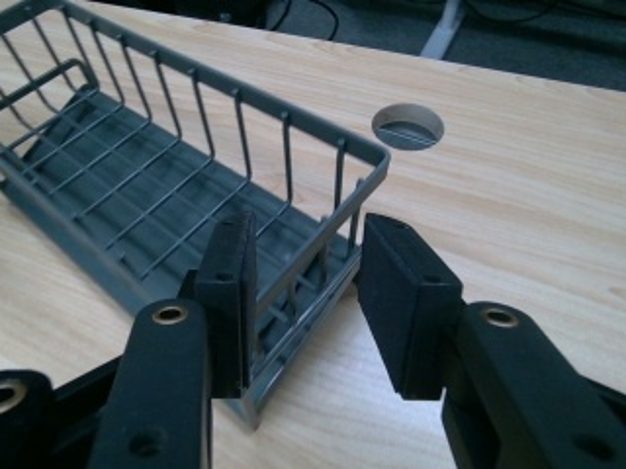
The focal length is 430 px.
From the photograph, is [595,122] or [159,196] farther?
[595,122]

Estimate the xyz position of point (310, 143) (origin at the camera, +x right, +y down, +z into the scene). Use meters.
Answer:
(-0.003, -0.064, 0.300)

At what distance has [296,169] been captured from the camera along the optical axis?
0.286 metres

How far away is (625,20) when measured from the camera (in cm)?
152.9

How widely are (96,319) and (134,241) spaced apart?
4.7 centimetres

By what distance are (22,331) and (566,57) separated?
1.654 meters

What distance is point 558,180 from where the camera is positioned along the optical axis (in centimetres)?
27.8

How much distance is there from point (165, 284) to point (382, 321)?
0.518 ft

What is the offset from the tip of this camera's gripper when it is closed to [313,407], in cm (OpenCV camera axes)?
(0.1, 7.4, 8.7)

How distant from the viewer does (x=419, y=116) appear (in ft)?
1.059

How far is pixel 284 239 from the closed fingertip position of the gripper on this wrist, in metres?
0.118

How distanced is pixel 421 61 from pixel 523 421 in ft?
1.134

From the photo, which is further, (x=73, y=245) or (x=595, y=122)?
(x=595, y=122)

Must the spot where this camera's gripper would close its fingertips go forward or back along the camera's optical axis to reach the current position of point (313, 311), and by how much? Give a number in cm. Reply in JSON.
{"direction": "forward", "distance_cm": 7.7}

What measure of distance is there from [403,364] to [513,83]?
1.041ft

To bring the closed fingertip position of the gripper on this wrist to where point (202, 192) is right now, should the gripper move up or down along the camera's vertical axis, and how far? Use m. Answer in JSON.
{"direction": "up", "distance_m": 0.031}

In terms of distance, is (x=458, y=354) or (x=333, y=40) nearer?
(x=458, y=354)

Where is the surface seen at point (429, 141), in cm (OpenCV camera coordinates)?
(8.2, -6.6, 31.1)

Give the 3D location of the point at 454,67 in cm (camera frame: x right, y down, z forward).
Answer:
(11.1, -13.2, 34.6)

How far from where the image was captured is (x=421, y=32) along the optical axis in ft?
4.969

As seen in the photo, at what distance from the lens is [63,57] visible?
371 millimetres

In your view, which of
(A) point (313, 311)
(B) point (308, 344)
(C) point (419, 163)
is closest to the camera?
(A) point (313, 311)

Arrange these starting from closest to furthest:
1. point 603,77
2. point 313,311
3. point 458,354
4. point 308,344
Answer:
1. point 458,354
2. point 313,311
3. point 308,344
4. point 603,77

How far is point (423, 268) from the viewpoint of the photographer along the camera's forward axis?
8.0cm

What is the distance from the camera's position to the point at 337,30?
153.8 centimetres

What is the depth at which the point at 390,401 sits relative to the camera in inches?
7.91

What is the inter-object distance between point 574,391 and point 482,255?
199 mm
